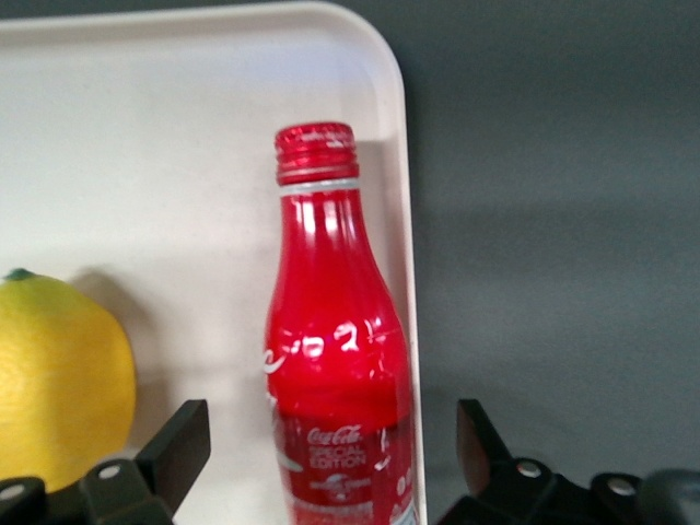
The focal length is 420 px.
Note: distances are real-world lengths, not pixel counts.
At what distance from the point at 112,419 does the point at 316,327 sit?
0.092 metres

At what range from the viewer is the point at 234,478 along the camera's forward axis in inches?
7.49

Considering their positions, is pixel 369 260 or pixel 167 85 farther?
pixel 167 85

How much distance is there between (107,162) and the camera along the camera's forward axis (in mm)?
169

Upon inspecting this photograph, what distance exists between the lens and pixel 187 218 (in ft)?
0.568

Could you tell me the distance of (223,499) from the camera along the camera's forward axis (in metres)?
0.192

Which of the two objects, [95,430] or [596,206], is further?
[596,206]

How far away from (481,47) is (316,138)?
86mm

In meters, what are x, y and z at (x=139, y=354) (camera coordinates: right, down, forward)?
(-0.093, 0.040, 0.181)

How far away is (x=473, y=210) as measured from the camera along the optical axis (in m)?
0.177

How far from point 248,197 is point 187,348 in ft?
0.232

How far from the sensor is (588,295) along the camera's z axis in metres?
0.183

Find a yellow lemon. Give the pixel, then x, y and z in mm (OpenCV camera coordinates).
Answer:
(60, 371), at (-98, 36, 139)

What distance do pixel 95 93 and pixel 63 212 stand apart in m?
0.050

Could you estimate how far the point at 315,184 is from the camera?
0.134 meters

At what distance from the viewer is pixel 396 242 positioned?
0.568 ft

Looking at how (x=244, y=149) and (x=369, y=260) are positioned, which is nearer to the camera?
(x=369, y=260)

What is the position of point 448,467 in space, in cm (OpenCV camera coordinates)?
(4.3, 9.4, 19.3)

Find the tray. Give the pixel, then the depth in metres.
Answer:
(164,131), 0.168 metres

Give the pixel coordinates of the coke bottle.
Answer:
(334, 361)
